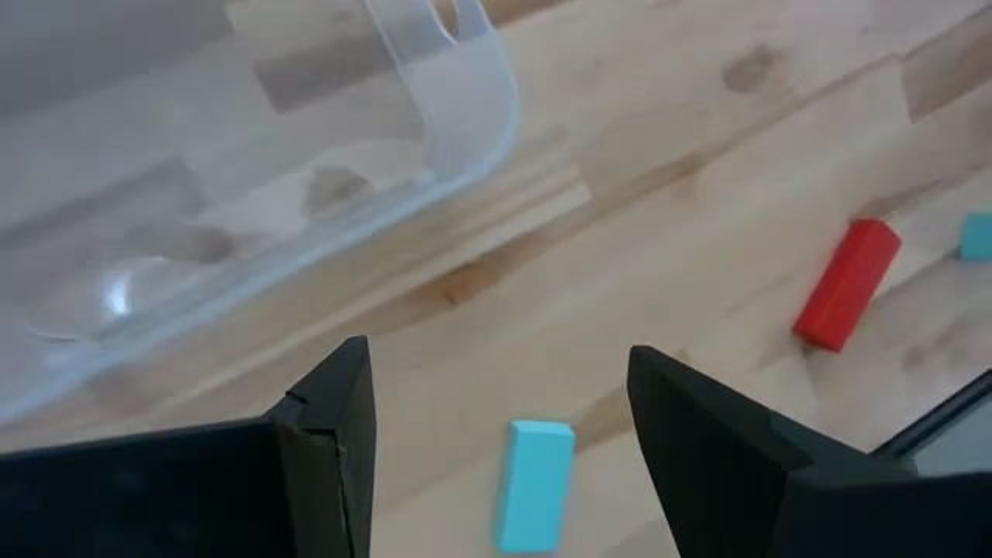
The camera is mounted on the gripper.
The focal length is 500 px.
<question>To drag a selection box from the center of the red block seen at x=845, y=285 to the center of the teal block seen at x=533, y=484 in top-origin pixel coordinates, would the y displacement be positive or negative?
a) negative b) positive</question>
<answer>b</answer>
<question>If a gripper meant to grasp the leftmost of the teal block seen at x=533, y=484 or the red block seen at x=845, y=285 in the image slipped onto the other one, which did it end up grasping?
a) the teal block b) the red block</question>
<answer>b</answer>
<question>Is the horizontal gap from the red block seen at x=845, y=285 to the right edge bigger than half the image width?
a) yes b) no</question>
<answer>b</answer>
